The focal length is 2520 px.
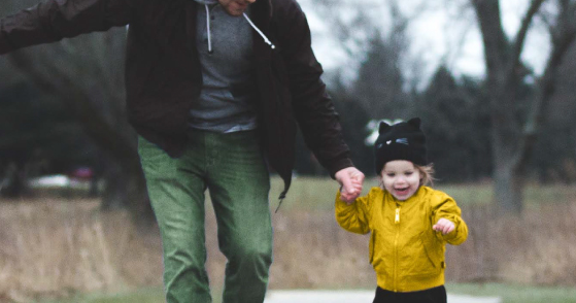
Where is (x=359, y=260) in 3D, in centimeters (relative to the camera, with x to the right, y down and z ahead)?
(95, 146, 3379)

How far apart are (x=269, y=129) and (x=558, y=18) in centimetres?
4083

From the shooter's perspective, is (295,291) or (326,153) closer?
(326,153)

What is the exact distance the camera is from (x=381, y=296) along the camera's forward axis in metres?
9.88

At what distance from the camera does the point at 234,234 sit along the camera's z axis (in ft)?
32.4

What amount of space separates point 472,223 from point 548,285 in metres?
5.11

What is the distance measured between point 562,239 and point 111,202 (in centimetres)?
2391

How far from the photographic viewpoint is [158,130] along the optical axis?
9656 mm

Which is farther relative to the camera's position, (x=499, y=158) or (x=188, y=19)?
(x=499, y=158)

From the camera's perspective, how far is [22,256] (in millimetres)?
24765

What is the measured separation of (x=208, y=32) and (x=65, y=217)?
71.3ft

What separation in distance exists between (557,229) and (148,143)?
24.9 m

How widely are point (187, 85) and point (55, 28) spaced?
563 mm

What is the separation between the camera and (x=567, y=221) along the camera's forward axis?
34.1 m

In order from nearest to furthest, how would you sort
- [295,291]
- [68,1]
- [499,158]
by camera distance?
[68,1], [295,291], [499,158]

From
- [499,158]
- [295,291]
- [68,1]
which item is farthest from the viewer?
[499,158]

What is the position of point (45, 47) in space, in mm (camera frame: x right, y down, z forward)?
(-4900, -2095, 50960)

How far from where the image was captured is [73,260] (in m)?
27.1

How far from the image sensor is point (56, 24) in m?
9.55

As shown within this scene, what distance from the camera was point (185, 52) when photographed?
9694 millimetres

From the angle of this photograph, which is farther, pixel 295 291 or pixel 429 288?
pixel 295 291

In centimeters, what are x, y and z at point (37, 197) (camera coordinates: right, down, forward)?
(-335, 61, 3372)

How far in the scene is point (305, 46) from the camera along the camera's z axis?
33.1ft
